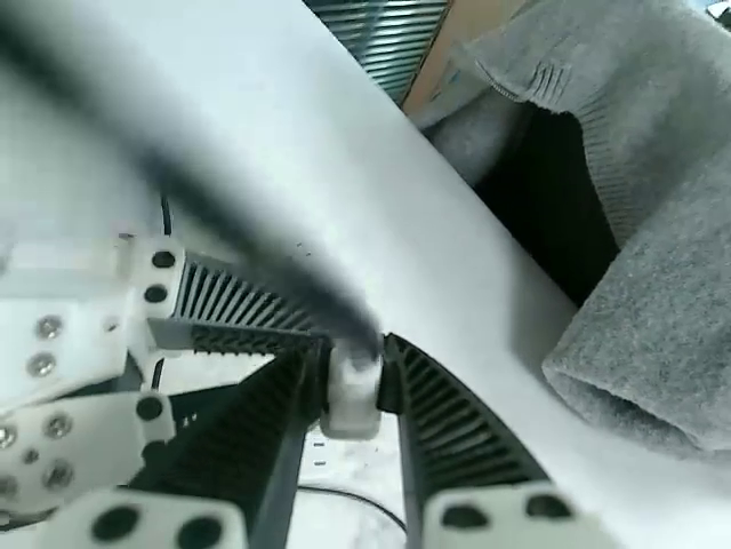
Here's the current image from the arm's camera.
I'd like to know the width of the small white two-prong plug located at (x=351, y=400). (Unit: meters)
0.012 meters
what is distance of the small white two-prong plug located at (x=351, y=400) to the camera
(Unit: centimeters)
12.2 centimeters
